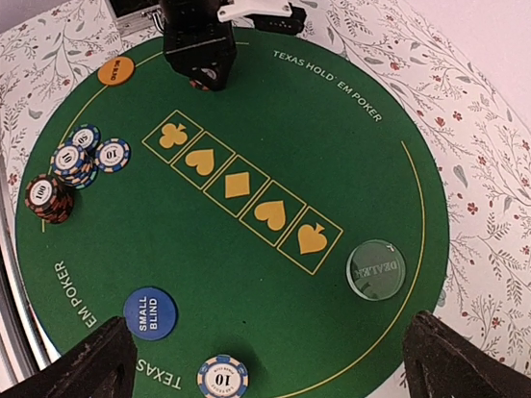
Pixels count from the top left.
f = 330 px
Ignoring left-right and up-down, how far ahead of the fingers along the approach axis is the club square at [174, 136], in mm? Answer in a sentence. Ignoring sideways offset, the club square at [174, 136] is ahead of the fingertips along the tool axis by 265 millimetres.
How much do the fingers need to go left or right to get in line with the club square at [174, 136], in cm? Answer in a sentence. The off-center distance of the club square at [174, 136] from the gripper centerline is 9.7 centimetres to the left.
